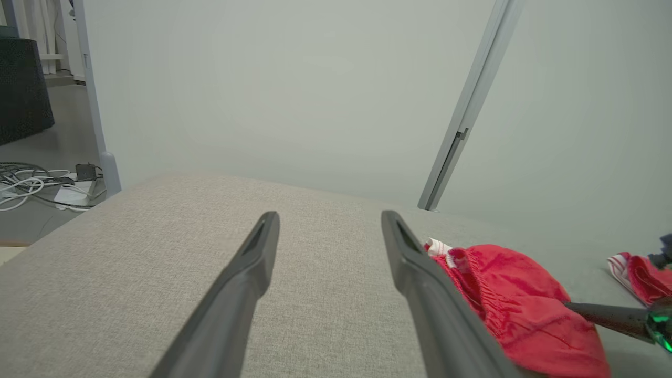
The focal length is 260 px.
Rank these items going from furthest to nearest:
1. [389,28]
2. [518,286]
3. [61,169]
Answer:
[61,169], [389,28], [518,286]

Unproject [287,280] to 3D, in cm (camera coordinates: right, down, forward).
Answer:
(-5.0, 8.4, 26.9)

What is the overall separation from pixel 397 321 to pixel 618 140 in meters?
0.932

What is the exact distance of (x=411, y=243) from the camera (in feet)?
0.285

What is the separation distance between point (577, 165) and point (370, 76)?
0.676 metres

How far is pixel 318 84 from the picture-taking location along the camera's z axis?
0.667m

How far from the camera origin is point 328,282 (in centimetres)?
27.6

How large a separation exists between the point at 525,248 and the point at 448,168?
1.274 feet

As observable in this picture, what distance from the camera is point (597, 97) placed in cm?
65.7

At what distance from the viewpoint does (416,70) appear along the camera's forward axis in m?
0.647

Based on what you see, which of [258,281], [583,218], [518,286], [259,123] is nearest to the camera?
[258,281]

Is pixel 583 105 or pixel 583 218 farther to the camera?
pixel 583 218

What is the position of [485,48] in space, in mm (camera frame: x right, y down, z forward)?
(372, -378, 623)

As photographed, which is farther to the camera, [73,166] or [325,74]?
[73,166]

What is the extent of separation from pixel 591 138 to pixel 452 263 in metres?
0.776

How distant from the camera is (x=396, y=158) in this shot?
75.3 centimetres

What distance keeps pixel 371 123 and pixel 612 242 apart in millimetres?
955

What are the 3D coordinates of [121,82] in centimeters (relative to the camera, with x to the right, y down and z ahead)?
(-57.9, -31.7, 67.0)

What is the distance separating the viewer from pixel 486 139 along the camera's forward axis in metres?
0.729

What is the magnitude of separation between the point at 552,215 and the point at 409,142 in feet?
1.816

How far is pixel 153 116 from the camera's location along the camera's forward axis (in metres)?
0.711

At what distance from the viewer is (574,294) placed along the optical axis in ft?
1.097

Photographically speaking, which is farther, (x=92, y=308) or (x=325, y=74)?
(x=325, y=74)
